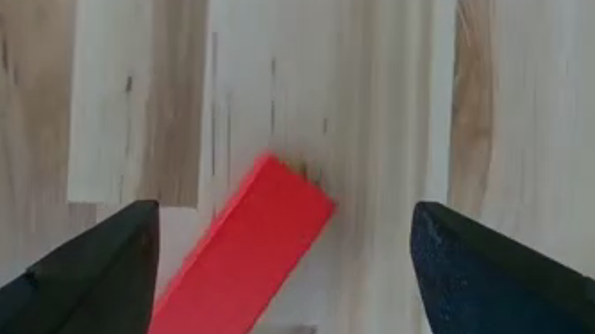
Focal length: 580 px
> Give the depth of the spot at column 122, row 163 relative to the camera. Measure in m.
Approximately 0.189m.
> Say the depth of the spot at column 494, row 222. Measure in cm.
Approximately 21.2cm.
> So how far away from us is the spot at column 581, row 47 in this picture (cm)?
Approximately 21.3cm.
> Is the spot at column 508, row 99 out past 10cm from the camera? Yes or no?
Yes.
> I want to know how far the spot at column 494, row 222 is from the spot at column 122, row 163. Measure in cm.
Approximately 13.1cm.
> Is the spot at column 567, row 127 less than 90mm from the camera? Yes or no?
No.
